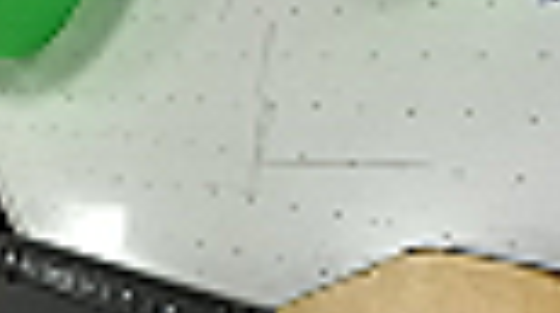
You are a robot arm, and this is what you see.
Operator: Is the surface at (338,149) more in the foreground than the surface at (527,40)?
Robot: no
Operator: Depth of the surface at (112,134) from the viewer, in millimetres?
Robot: approximately 414 millimeters
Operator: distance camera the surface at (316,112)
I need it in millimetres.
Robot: approximately 325 millimeters
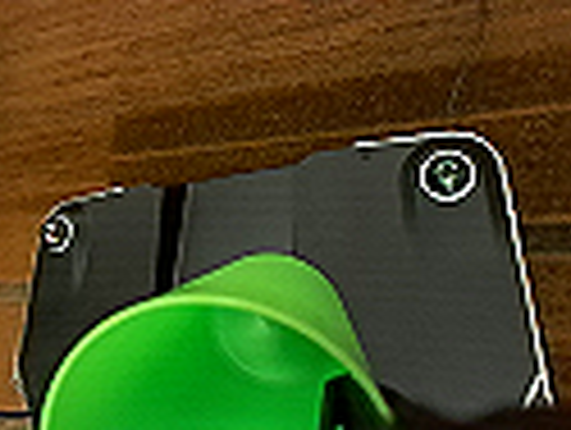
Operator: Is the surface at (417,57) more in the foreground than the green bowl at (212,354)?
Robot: no
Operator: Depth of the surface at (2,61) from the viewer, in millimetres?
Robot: approximately 1164 millimeters
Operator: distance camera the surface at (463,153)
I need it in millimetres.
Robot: approximately 421 millimeters
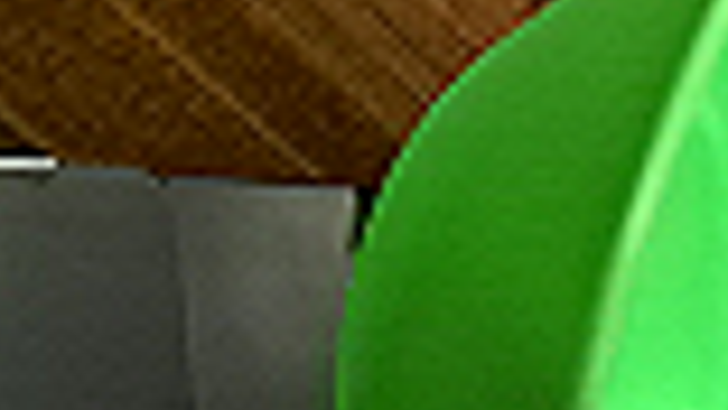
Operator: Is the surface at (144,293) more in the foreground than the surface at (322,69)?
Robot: yes
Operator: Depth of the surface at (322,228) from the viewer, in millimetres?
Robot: approximately 625 millimeters
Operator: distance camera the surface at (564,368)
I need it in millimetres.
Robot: approximately 110 millimeters
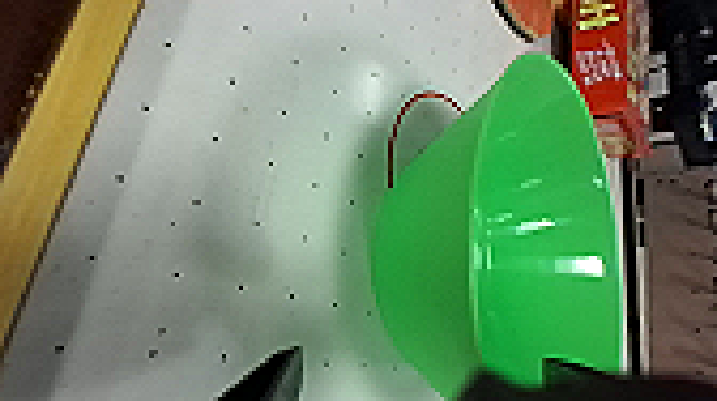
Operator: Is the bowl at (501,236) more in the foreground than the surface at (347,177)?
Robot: no
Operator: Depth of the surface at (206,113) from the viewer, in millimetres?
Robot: approximately 144 millimeters
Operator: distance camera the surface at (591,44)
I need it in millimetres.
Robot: approximately 414 millimeters
